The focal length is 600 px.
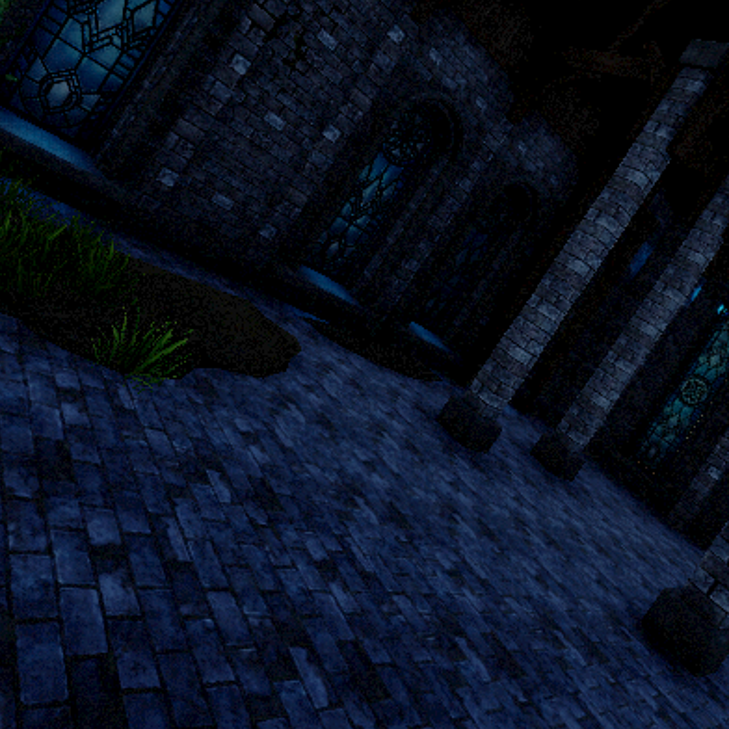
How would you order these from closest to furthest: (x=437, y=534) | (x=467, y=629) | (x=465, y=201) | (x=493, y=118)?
(x=467, y=629)
(x=437, y=534)
(x=493, y=118)
(x=465, y=201)

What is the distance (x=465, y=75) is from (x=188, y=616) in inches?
389

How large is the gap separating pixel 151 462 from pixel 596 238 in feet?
23.1

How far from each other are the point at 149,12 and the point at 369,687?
8.37 metres

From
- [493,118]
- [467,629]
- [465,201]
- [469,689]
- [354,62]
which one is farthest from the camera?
[465,201]

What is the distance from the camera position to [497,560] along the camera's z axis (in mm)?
6155

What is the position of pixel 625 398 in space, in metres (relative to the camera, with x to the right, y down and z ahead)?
(7.13, 0.87, 15.77)

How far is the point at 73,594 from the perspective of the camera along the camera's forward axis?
9.91 feet

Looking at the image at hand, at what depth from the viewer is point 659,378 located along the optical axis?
1528 cm

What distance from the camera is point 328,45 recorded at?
877cm

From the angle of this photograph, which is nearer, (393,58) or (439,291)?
(393,58)

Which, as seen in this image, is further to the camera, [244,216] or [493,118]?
[493,118]

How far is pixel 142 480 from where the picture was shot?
4025 mm

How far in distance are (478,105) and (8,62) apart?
7425 mm

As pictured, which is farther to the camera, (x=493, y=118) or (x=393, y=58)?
(x=493, y=118)

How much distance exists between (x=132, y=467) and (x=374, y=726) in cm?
206

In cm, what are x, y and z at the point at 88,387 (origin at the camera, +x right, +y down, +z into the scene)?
(-196, 12, 461)

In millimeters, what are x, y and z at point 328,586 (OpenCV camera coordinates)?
(-203, 1396, 4168)

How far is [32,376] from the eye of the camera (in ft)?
14.2

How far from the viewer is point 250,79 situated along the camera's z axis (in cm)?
853

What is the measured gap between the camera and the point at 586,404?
36.9 feet

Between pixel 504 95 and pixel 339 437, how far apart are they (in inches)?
312

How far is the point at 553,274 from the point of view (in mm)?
8938
